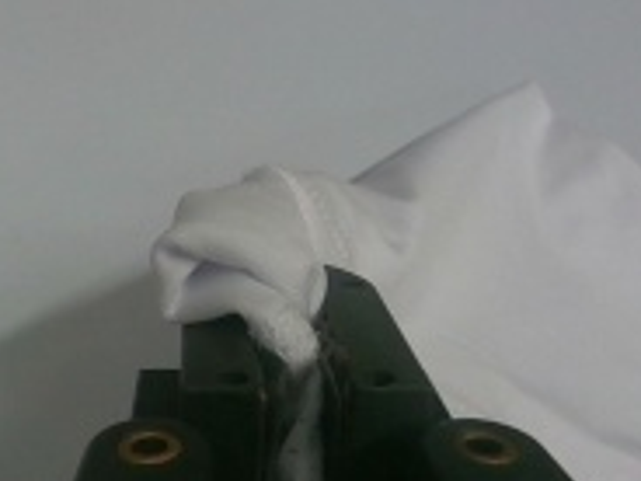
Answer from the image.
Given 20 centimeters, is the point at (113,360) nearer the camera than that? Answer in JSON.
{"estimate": true}

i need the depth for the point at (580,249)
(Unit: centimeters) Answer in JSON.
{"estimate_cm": 22.8}

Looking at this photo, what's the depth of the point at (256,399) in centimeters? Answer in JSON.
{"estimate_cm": 8.0}

